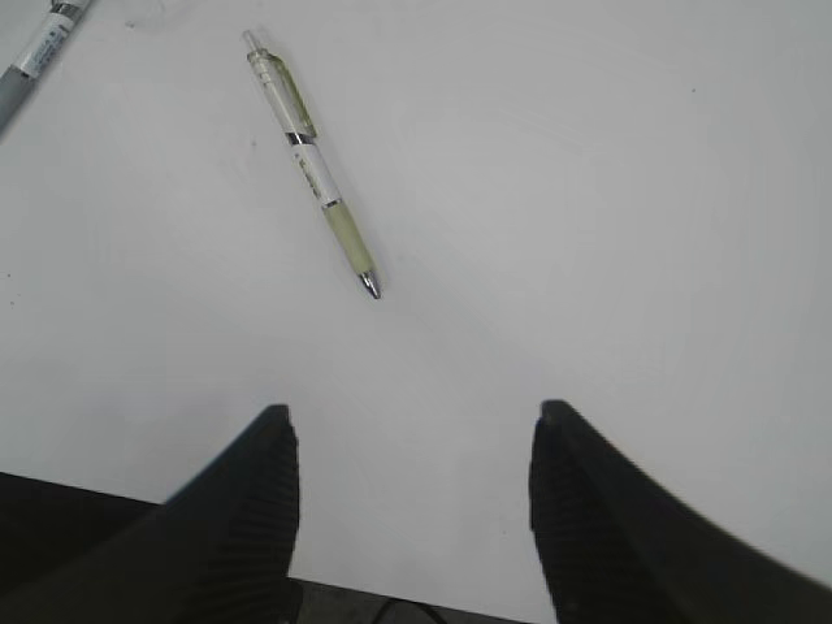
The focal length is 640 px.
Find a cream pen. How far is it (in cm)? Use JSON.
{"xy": [313, 161], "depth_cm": 32.6}
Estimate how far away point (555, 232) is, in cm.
34.9
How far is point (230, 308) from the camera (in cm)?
33.3
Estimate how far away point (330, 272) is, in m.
0.338
